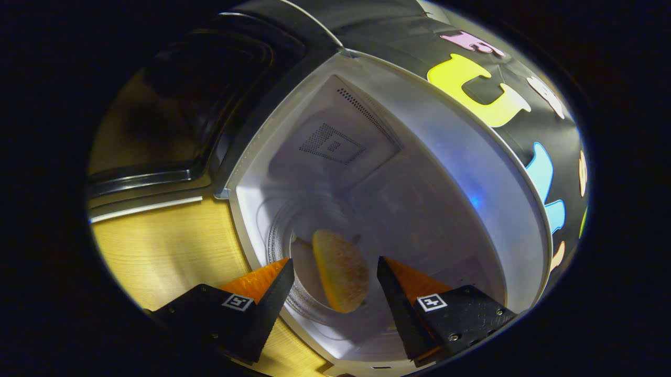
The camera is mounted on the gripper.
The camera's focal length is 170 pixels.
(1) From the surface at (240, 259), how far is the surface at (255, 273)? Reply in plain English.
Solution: The 3D distance between the surface at (240, 259) and the surface at (255, 273) comes to 8.4cm.
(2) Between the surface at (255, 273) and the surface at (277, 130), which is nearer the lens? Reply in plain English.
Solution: Of the surface at (255, 273) and the surface at (277, 130), the one nearer the lens is the surface at (255, 273).
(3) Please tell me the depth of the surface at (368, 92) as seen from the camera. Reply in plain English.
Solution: From where the picture was taken, the surface at (368, 92) is about 8.5cm away.
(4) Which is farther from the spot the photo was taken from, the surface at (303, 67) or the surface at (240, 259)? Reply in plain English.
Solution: Between the surface at (240, 259) and the surface at (303, 67), the one that lies farther from the camera is the surface at (240, 259).
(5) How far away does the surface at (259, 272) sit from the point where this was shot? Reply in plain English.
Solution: Relative to the camera, the surface at (259, 272) sits at a depth of 10.8cm.
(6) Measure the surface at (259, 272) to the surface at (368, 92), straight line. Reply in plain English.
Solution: The surface at (259, 272) and the surface at (368, 92) sit about 16.4cm from each other.
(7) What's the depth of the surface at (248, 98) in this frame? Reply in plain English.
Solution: The surface at (248, 98) is at a depth of 10.3cm.
